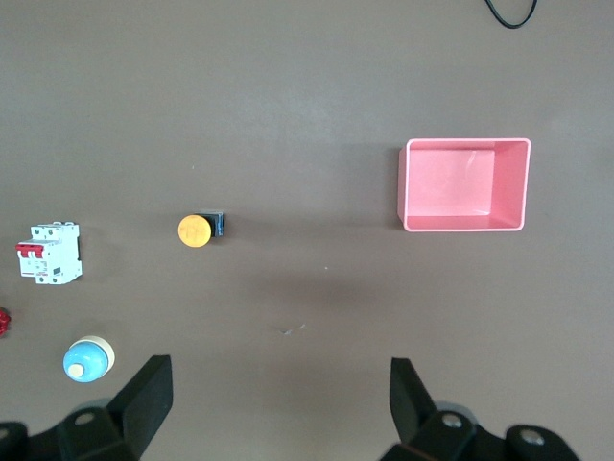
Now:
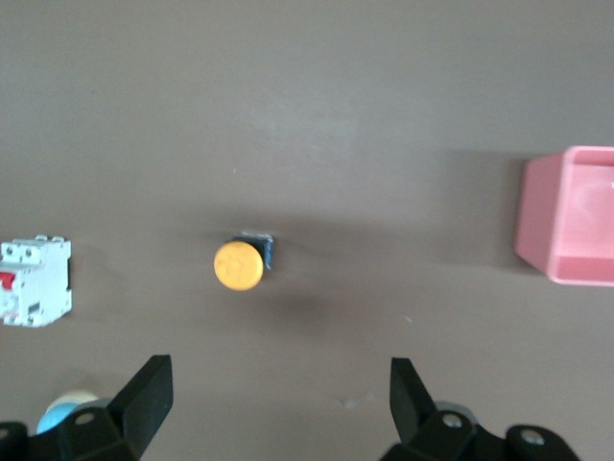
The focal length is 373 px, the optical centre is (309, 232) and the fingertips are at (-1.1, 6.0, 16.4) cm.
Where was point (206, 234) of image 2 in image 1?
[175, 214]
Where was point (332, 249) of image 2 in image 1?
[266, 219]
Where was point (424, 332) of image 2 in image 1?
[338, 276]
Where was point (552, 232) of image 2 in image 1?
[404, 200]
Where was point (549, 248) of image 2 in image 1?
[404, 211]
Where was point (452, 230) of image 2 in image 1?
[350, 201]
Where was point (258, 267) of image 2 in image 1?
[207, 231]
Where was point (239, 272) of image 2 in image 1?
[194, 235]
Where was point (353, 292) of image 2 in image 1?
[284, 249]
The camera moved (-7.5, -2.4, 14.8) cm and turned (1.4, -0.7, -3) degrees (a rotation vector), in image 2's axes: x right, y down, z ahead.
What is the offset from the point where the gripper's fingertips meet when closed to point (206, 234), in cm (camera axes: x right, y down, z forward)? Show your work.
Same point in image 1: (175, 214)
Lens distortion: small
Corrected for the turn = (175, 214) rotated by (-1.4, 0.7, 3) degrees = (181, 216)
Disparity in x = 181 − 206 = -25 px
Pixels from centre = 181 − 309 = -128 px
Depth = (focal length × move right − pixels from centre × move ahead) ÷ disparity = (373 × (-7.5) − (-128) × 14.8) ÷ (-25) = (-2797.5 − (-1894.4)) ÷ (-25) = -903.1 ÷ (-25) = 36.1 cm
Right of the camera = (x − centre x) × depth ÷ focal length = (206 − 309) × 36.1 ÷ 373 = -10.0 cm
Down from the camera = (y − centre y) × depth ÷ focal length = (234 − 232) × 36.1 ÷ 373 = 0.2 cm
From the fingertips = (right, down, depth) − fingertips = (-10.0, 0.2, 36.1) − (-1.1, 6.0, 16.4) = (-8.9, -5.8, 19.7) cm
Is that point where the fingertips would close? no
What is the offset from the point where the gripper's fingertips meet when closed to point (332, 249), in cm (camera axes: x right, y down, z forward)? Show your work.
Same point in image 1: (266, 219)
Lens distortion: small
Corrected for the turn = (266, 219) rotated by (-1.4, 0.7, 3) degrees = (271, 226)
Disparity in x = 271 − 332 = -61 px
Pixels from centre = 271 − 309 = -38 px
Depth = (focal length × move right − pixels from centre × move ahead) ÷ disparity = (373 × (-7.5) − (-38) × 14.8) ÷ (-61) = (-2797.5 − (-562.4)) ÷ (-61) = -2235.1 ÷ (-61) = 36.6 cm
Right of the camera = (x − centre x) × depth ÷ focal length = (332 − 309) × 36.6 ÷ 373 = 2.3 cm
Down from the camera = (y − centre y) × depth ÷ focal length = (249 − 232) × 36.6 ÷ 373 = 1.7 cm
From the fingertips = (right, down, depth) − fingertips = (2.3, 1.7, 36.6) − (-1.1, 6.0, 16.4) = (3.4, -4.3, 20.2) cm
Is that point where the fingertips would close? no
